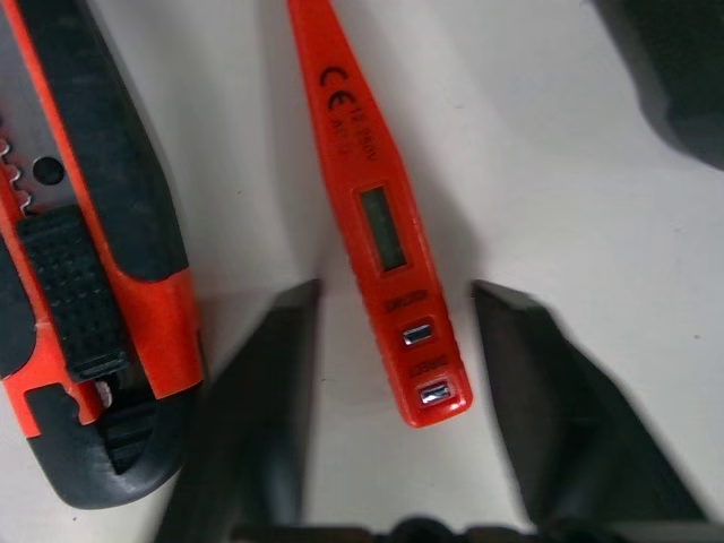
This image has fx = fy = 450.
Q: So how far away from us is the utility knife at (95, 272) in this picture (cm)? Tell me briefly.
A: Approximately 8.3 cm.
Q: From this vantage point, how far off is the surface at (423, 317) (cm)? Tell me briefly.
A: Approximately 9.6 cm.
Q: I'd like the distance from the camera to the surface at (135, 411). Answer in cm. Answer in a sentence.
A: The surface at (135, 411) sits about 9.0 cm away.
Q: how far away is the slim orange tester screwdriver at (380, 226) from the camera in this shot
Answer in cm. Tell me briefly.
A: About 9.3 cm from the camera.
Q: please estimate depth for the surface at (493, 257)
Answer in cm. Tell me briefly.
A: 10.8 cm.
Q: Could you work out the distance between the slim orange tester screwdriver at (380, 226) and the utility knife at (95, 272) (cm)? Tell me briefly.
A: 5.5 cm or so.
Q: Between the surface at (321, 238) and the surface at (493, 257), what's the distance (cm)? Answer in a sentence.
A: My estimate is 4.1 cm.
